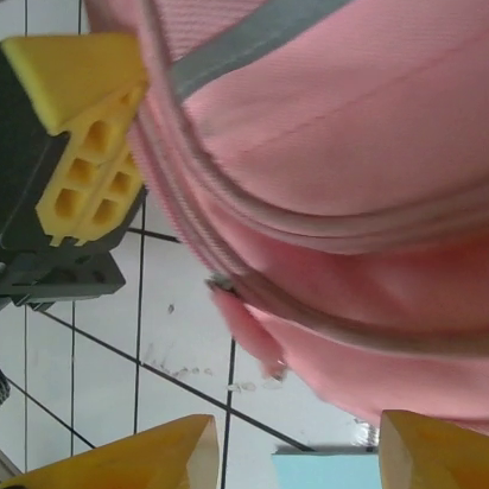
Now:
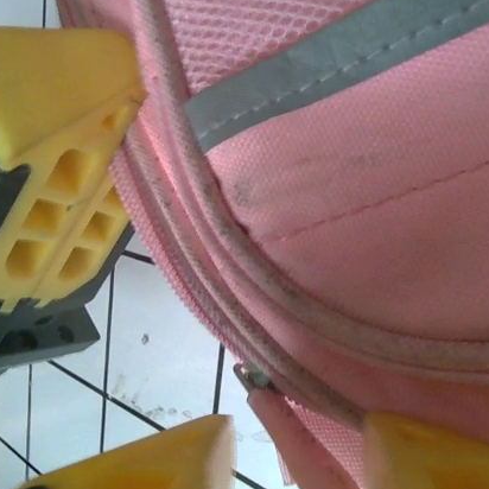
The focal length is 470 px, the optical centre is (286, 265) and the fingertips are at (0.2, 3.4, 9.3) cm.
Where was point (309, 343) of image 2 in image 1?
[257, 242]
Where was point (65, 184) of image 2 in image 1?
[95, 147]
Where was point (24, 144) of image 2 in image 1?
[66, 115]
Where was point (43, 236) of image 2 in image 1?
[80, 187]
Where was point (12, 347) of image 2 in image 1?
[59, 280]
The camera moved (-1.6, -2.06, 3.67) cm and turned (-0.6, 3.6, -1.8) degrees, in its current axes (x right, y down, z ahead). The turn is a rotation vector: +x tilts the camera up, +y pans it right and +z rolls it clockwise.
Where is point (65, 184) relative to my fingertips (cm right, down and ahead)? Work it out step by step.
In image 1: (95, 147)
Lens distortion: small
Corrected for the turn = (95, 147) rotated by (0.6, -3.6, 1.8) degrees = (63, 132)
Disparity in y = 132 - 184 = -52 px
Pixels from centre = 132 - 265 = -133 px
Depth = (focal length · move down - pixels from centre · move ahead) / disparity = (470 · (-2.06) - (-133) · 3.67) / (-52) = (-968.2 - (-488.11)) / (-52) = -480.09 / (-52) = 9.2 cm
Right of the camera = (x - centre x) · depth / focal length = (65 - 286) · 9.2 / 470 = -4.3 cm
Down from the camera = (y - centre y) · depth / focal length = (184 - 265) · 9.2 / 470 = -1.6 cm
From the fingertips = (right, down, depth) - fingertips = (-4.3, -1.6, 9.2) - (0.2, 3.4, 9.3) = (-4.5, -5.0, -0.1) cm
Between the fingers? no
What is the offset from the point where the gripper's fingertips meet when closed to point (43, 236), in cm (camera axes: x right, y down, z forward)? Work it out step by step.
In image 1: (80, 187)
Lens distortion: small
Corrected for the turn = (80, 187) rotated by (0.6, -3.6, 1.8) degrees = (46, 172)
Disparity in y = 172 - 236 = -64 px
Pixels from centre = 172 - 265 = -93 px
Depth = (focal length · move down - pixels from centre · move ahead) / disparity = (470 · (-2.06) - (-93) · 3.67) / (-64) = (-968.2 - (-341.31)) / (-64) = -626.89 / (-64) = 9.8 cm
Right of the camera = (x - centre x) · depth / focal length = (43 - 286) · 9.8 / 470 = -5.1 cm
Down from the camera = (y - centre y) · depth / focal length = (236 - 265) · 9.8 / 470 = -0.6 cm
From the fingertips = (right, down, depth) - fingertips = (-5.1, -0.6, 9.8) - (0.2, 3.4, 9.3) = (-5.3, -4.0, 0.5) cm
Between the fingers? no
